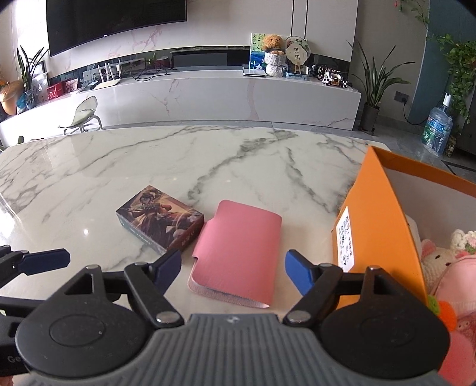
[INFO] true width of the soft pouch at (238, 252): 7.8 centimeters.
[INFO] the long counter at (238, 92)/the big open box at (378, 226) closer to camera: The big open box.
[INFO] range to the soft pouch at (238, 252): 19.6 centimeters.
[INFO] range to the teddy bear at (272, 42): 115.2 centimeters.
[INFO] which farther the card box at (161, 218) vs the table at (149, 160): The table.
